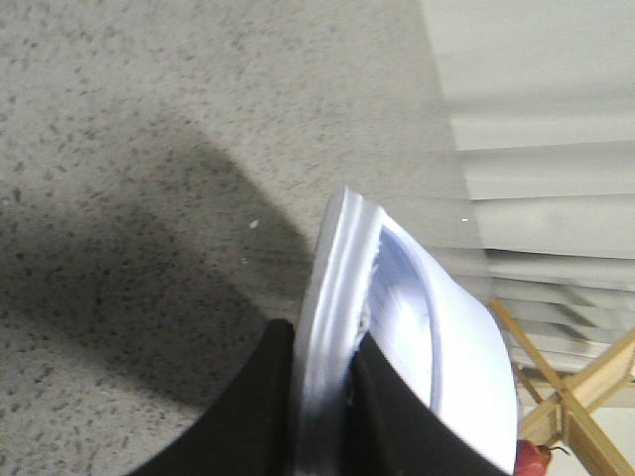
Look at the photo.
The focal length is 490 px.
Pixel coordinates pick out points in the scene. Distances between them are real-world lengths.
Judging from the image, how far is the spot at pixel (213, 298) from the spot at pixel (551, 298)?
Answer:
39.2 inches.
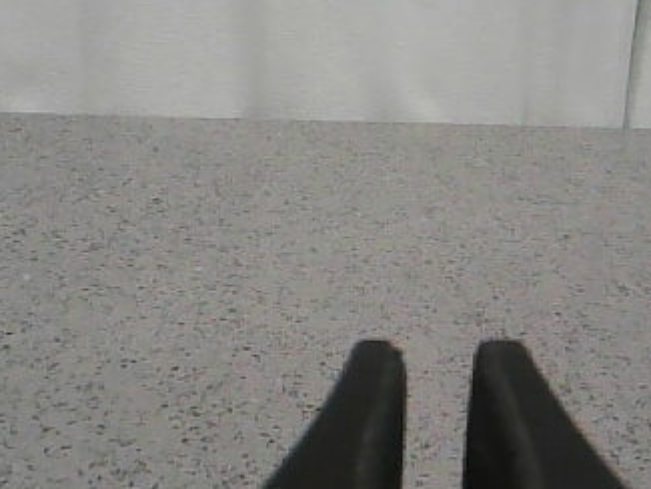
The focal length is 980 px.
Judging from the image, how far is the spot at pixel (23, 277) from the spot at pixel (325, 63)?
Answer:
9.7 inches.
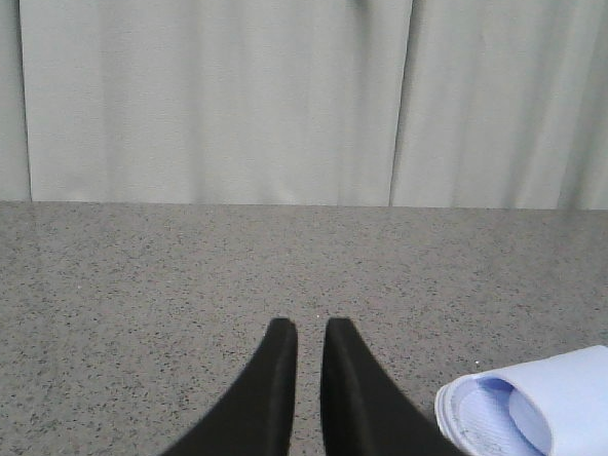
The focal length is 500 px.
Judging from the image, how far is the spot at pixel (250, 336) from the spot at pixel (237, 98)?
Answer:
12.1 inches.
